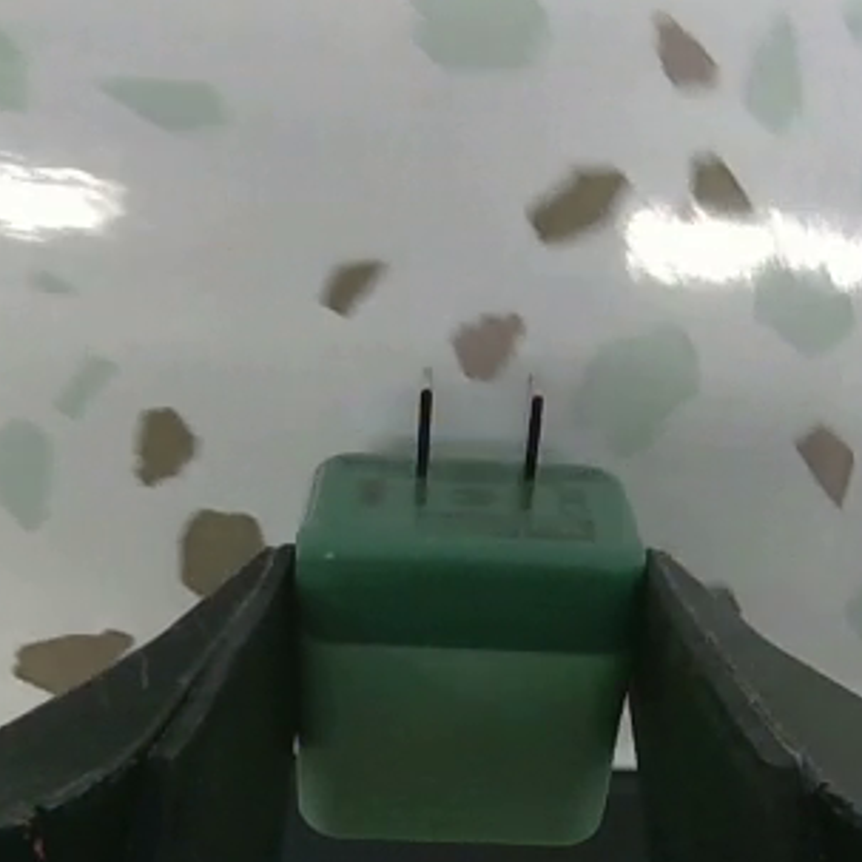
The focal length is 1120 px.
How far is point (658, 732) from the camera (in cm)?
12.3
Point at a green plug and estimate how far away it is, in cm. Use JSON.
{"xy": [465, 584], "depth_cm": 12.6}
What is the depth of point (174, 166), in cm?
14.6
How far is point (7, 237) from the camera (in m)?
0.148
